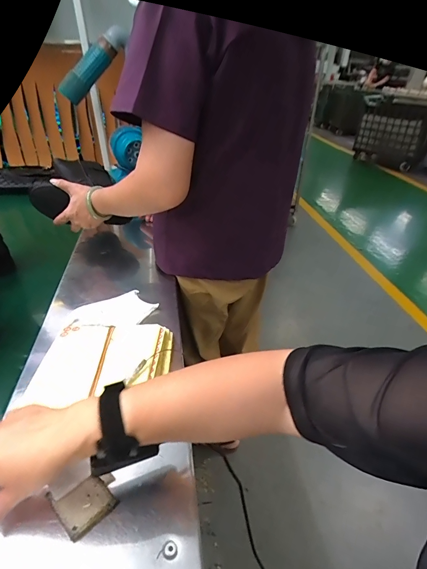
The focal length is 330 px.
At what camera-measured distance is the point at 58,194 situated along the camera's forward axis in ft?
2.314

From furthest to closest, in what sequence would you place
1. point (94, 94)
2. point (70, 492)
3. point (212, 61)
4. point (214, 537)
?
point (94, 94), point (214, 537), point (212, 61), point (70, 492)

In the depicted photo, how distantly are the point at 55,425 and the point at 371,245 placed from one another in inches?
109.98

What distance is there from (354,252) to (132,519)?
2.549m

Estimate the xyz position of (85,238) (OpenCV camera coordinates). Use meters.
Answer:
(-0.339, -0.121, 0.868)

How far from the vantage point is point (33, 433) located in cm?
29.6

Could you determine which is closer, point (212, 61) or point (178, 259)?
point (212, 61)

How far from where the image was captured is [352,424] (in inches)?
10.64

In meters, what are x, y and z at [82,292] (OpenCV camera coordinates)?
(-0.301, 0.017, 0.752)

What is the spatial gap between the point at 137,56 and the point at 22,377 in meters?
0.496

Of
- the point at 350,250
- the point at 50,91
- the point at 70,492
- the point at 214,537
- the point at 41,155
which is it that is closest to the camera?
the point at 70,492

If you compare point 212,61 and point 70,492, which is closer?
point 70,492

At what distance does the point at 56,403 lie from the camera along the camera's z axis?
437mm

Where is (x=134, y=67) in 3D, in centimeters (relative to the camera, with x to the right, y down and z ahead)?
(-11.5, -31.3, 47.1)

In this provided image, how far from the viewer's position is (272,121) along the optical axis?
25.01 inches

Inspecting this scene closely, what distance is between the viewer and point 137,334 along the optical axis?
539mm

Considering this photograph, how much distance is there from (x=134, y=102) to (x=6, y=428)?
43.1cm

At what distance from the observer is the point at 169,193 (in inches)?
21.13

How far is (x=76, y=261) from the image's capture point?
2.538ft

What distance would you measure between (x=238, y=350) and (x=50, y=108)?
112.1cm

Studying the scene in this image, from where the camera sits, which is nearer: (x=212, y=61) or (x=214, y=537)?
(x=212, y=61)

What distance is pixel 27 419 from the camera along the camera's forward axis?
317 millimetres

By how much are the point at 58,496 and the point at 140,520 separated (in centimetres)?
9.0
